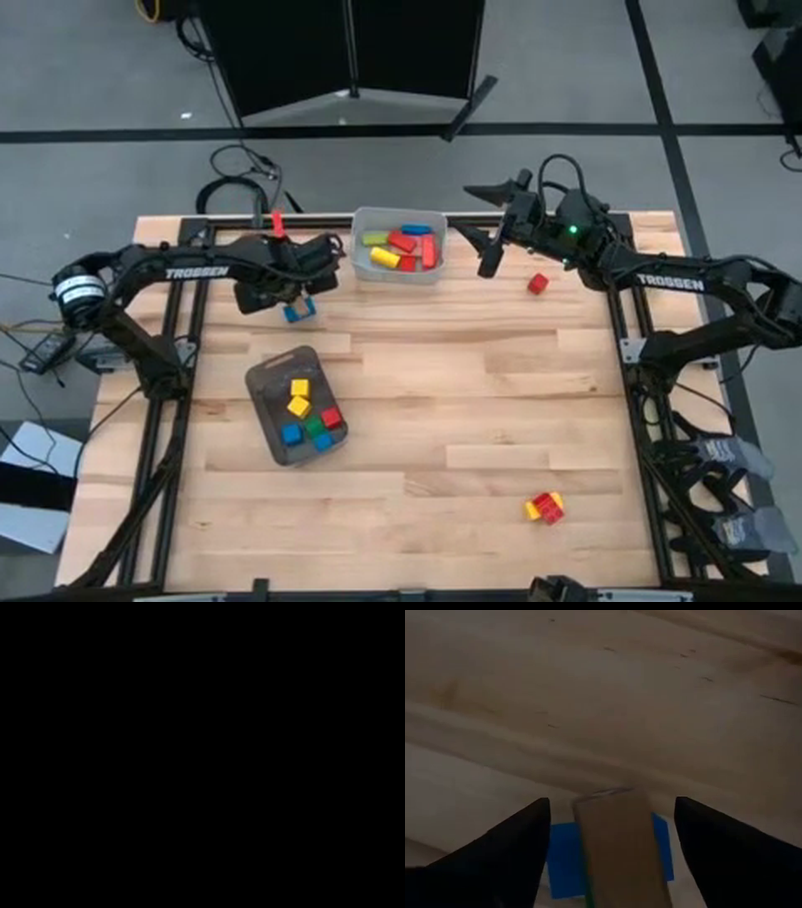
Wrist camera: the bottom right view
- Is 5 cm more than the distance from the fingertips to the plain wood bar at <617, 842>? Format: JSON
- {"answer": true}
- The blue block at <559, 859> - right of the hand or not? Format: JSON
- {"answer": false}
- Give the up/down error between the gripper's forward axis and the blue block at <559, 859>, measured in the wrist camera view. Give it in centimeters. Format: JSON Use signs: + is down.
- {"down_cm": 3}
